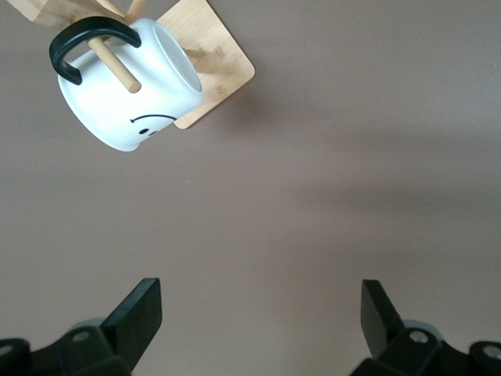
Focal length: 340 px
Estimate the cup at column 123, row 117's real width, not how big it looks in the image. In inches, please.
4.1
Does the square bamboo board at column 222, row 65 or the cup at column 123, row 117 sit farther from the camera?
square bamboo board
